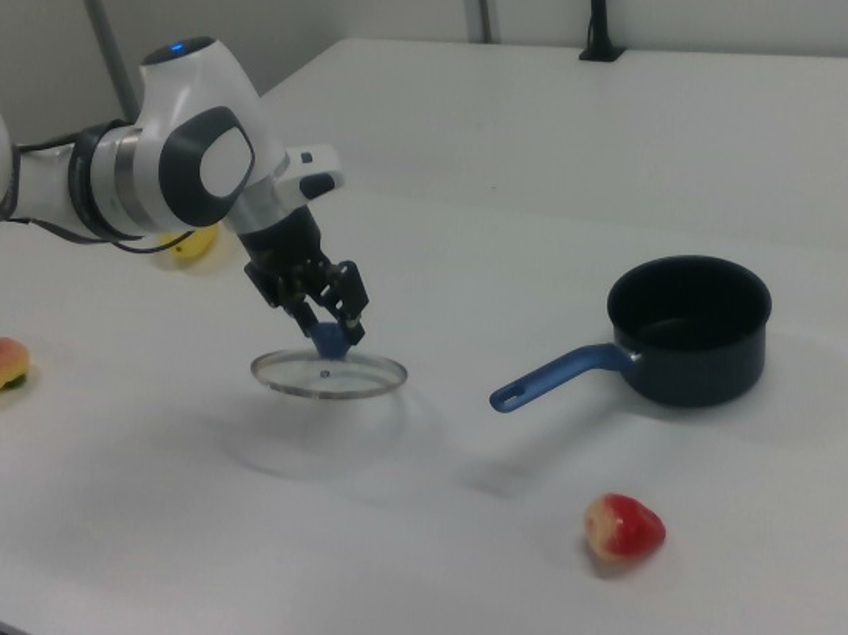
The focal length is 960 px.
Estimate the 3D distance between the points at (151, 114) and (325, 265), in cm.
24.0
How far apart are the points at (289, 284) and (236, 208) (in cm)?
13.2
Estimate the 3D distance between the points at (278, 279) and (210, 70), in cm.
24.6
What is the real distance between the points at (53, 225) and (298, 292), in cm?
26.0
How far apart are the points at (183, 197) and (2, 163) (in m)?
0.181
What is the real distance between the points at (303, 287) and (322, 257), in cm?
3.8
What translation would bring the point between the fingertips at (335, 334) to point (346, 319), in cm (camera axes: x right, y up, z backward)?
1.8, 2.0, 4.7
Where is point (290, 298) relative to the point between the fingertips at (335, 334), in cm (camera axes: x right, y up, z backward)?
-4.4, 4.1, 2.8
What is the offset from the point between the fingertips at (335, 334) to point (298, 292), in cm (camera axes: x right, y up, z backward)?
-3.3, 4.8, 4.4
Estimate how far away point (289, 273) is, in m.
0.990
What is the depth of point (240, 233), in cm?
94.7
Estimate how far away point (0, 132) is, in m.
0.622
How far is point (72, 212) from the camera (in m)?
0.823
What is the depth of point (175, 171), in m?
0.782
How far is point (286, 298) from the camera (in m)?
1.016
